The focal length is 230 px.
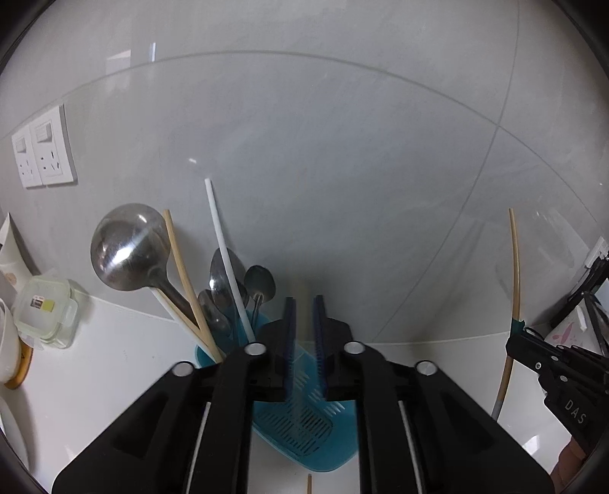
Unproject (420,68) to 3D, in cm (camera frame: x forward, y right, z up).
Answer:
(10.3, 7.7, 11.8)

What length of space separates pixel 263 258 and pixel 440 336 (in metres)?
0.338

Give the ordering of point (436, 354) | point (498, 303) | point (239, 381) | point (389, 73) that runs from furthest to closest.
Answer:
point (436, 354) → point (498, 303) → point (389, 73) → point (239, 381)

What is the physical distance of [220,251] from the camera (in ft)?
0.591

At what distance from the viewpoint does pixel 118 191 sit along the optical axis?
6.59 inches

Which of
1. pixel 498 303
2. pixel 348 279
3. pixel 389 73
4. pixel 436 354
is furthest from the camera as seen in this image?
pixel 436 354

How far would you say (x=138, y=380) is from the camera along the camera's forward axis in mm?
236

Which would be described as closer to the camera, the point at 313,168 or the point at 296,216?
the point at 313,168

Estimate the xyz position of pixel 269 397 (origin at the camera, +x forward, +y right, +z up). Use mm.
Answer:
(63, -10, -46)

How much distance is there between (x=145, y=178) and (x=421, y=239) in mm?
255

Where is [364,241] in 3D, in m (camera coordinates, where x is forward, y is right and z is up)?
(0.203, 0.056, 0.008)

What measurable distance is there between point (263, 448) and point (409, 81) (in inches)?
15.29

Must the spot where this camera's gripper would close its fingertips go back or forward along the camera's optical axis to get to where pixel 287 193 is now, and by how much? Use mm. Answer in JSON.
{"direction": "forward", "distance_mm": 44}

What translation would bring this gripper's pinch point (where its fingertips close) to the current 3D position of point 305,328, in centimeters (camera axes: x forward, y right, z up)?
(17.7, 0.5, -7.2)

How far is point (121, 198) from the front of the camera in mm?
172

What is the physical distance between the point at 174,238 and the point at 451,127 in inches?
8.27

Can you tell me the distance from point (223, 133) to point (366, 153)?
3.94 inches

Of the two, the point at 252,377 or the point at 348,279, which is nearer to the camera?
the point at 252,377

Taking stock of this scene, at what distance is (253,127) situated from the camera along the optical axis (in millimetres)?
140

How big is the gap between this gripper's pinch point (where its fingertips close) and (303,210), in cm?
8.5

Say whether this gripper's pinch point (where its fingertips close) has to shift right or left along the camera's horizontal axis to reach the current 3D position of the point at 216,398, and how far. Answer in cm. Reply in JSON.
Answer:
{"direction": "left", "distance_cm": 2.2}

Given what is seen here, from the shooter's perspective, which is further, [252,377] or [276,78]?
[276,78]

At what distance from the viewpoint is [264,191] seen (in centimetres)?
17.3

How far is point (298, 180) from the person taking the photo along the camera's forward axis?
0.546 ft

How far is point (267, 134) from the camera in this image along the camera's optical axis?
14.3cm

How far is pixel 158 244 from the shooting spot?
13.6 centimetres

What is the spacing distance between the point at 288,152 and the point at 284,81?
0.051 metres
